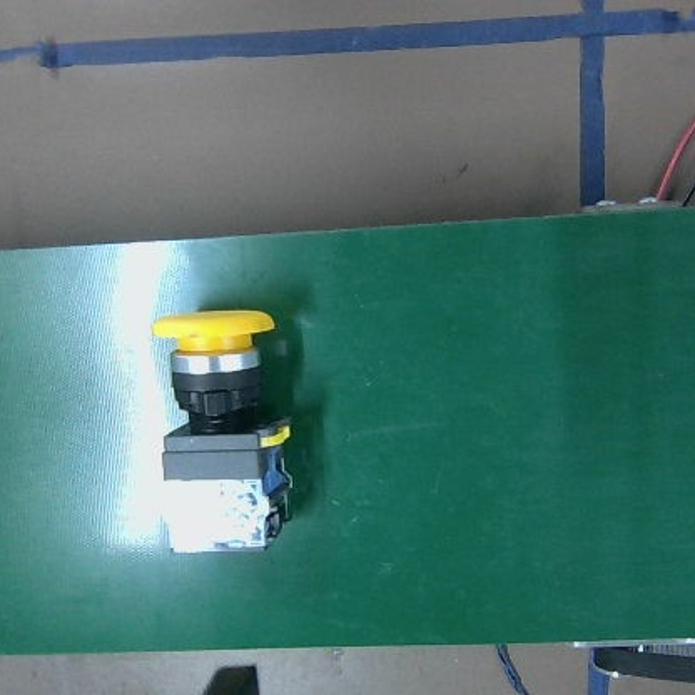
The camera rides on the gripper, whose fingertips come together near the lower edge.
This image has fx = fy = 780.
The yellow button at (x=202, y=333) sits 0.15 m from the gripper's fingertips.
